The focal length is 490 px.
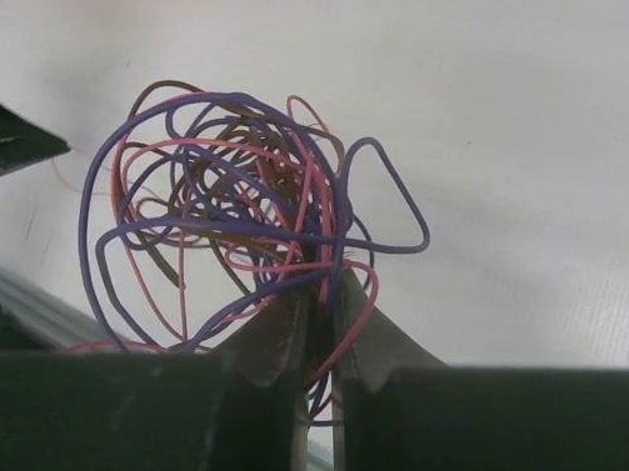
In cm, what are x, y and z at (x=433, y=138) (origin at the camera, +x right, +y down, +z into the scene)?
(9.5, -7.8, 38.4)

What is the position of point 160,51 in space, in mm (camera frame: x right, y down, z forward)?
(-164, -198, 518)

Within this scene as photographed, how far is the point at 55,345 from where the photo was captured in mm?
528

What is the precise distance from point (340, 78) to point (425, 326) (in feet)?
0.731

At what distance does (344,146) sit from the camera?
412 mm

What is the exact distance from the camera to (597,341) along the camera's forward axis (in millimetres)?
323

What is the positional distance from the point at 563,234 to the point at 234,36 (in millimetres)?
351

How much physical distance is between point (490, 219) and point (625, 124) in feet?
0.365

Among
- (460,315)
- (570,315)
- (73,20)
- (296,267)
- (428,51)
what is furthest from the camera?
(73,20)

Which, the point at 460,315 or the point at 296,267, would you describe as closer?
the point at 296,267

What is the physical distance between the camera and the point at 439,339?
36.5cm

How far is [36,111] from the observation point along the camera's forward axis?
1.929 feet

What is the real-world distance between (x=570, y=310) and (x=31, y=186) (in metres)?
0.574

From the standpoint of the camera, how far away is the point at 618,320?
0.319m

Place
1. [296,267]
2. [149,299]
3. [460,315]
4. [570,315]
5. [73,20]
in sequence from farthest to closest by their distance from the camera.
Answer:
[73,20], [149,299], [460,315], [570,315], [296,267]

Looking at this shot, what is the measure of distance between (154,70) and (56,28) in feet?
0.601

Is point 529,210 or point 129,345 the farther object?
point 129,345

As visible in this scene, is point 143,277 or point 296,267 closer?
point 296,267

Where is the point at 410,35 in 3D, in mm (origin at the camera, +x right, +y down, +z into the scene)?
(81, -169, 402)

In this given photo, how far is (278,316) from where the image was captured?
0.098 metres

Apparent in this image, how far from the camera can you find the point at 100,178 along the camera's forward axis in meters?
0.531

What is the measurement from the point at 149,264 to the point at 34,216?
0.602ft

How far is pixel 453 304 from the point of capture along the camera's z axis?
363 mm
